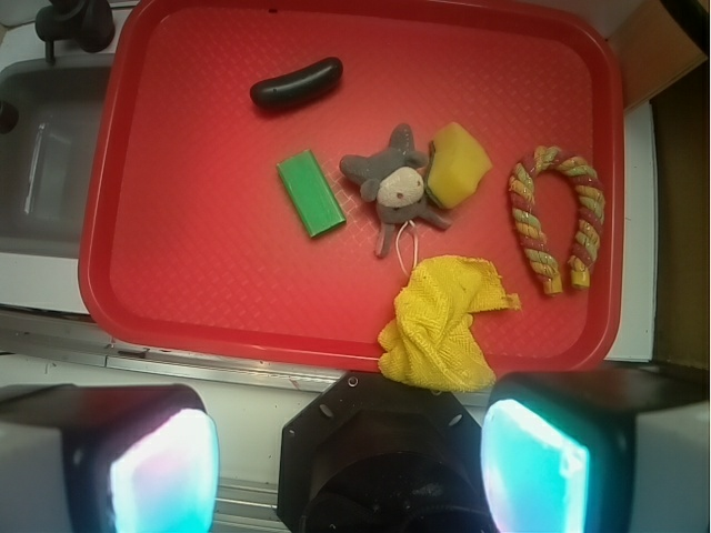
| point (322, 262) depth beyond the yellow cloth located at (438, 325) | 2.2 in |
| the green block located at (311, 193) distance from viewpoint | 10.6 in |
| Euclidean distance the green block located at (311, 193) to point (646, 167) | 11.2 in |
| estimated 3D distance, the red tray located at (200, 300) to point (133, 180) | 4.5 in |
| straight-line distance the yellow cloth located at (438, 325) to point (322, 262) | 4.0 in |
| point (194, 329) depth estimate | 11.0 in |
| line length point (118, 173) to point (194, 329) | 5.6 in |
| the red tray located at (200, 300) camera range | 11.2 in |
